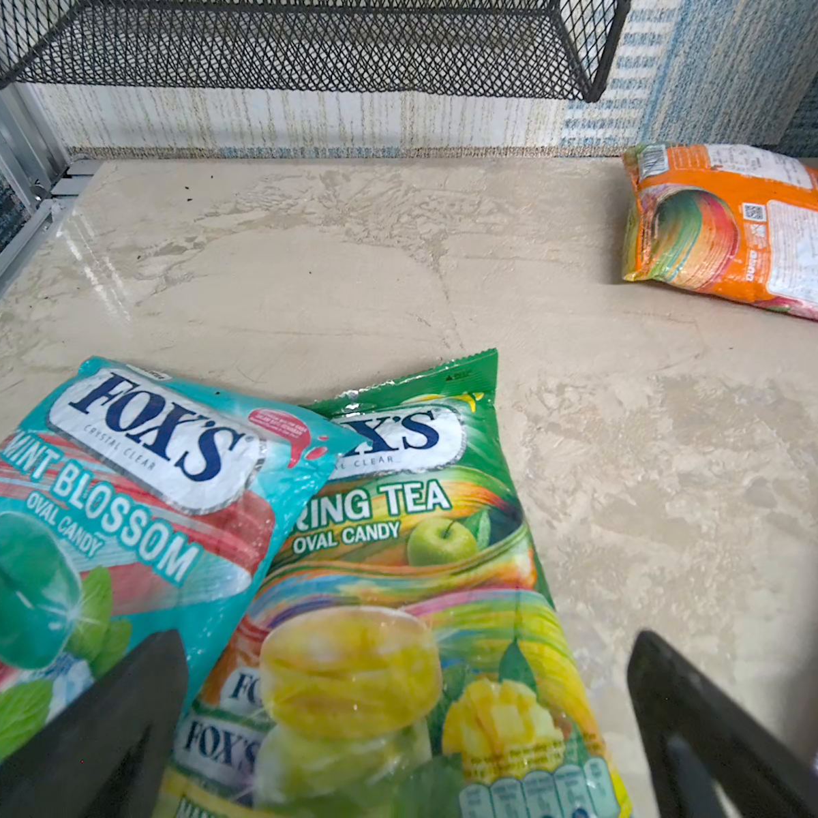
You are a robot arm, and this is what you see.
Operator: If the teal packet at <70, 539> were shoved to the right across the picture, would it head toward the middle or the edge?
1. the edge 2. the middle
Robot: 2
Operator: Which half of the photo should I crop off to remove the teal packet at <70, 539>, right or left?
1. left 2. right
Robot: 1
